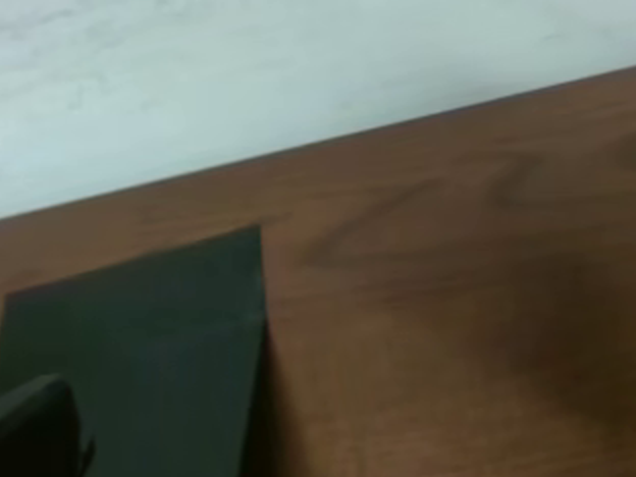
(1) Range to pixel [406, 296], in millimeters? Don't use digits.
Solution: four hundred twenty-six millimetres
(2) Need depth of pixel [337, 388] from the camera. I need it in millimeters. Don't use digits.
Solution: four hundred six millimetres
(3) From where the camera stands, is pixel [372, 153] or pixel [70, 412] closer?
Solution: pixel [70, 412]
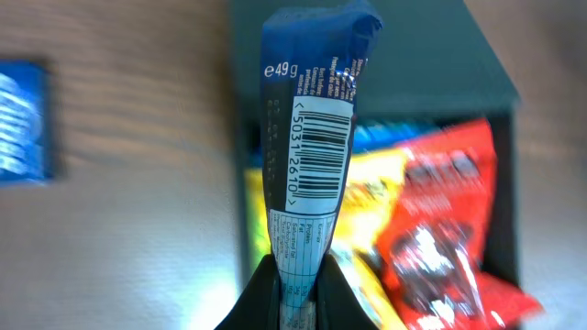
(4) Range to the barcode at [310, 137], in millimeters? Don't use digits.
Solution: seventy-seven millimetres
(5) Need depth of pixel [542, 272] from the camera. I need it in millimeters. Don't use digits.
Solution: three hundred twenty-five millimetres
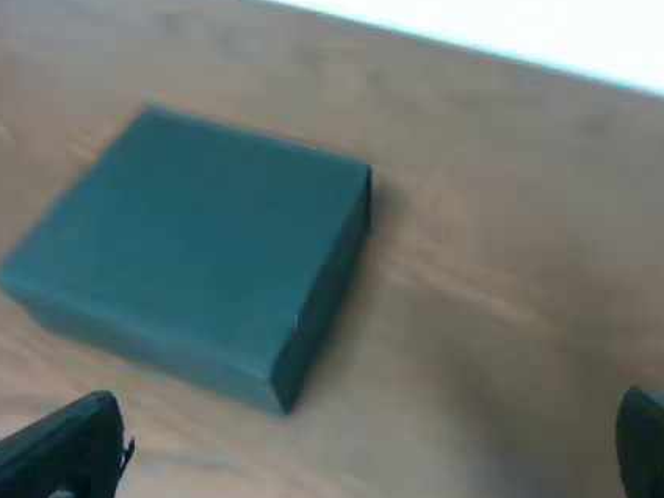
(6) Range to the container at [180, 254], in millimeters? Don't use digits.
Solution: three hundred forty-one millimetres
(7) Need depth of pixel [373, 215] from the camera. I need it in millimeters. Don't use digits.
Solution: four hundred sixty-four millimetres
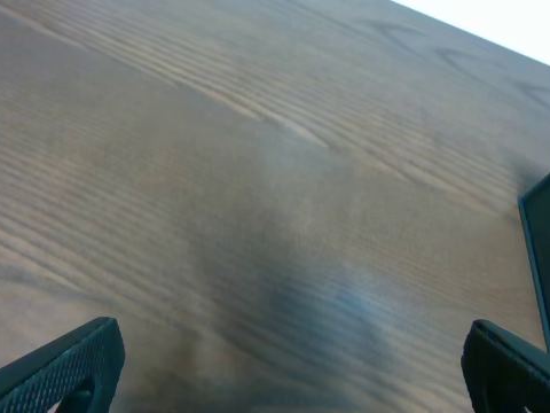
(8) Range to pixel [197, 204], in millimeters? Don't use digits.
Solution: two hundred forty-eight millimetres
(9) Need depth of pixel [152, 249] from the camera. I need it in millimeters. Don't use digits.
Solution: two hundred twenty-three millimetres
